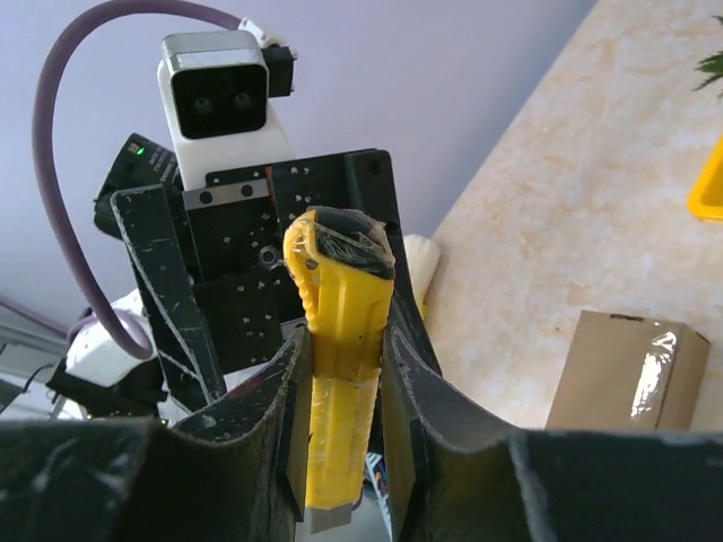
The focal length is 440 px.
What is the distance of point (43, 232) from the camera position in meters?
0.688

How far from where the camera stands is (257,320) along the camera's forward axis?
0.225 m

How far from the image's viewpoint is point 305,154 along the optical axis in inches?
29.01

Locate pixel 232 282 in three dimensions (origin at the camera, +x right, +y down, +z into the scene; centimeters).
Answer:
(-6.3, 0.4, 21.7)

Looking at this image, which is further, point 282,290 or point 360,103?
point 360,103

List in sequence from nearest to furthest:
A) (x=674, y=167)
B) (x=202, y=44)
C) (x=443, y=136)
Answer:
1. (x=202, y=44)
2. (x=674, y=167)
3. (x=443, y=136)

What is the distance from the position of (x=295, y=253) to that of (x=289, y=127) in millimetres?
638

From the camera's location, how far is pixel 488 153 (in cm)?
82.1

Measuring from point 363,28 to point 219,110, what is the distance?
0.561 m

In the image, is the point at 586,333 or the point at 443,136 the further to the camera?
the point at 443,136

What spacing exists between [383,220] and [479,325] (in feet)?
1.423

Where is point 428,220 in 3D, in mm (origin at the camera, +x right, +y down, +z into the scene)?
(129, -103, 849)

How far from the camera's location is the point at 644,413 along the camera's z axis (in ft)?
1.142

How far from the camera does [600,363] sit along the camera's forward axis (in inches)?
15.52

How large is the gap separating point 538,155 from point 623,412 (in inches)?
16.39

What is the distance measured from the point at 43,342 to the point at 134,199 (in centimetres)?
73.3

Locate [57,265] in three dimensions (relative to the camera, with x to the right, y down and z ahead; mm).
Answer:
(-498, -14, 717)

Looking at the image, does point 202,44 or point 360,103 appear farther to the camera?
point 360,103

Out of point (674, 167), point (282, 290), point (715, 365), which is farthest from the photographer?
point (674, 167)

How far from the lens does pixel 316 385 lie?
14.5 cm

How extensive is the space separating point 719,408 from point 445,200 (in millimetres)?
561

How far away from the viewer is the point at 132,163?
0.848 feet

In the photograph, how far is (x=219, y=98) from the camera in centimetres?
19.9
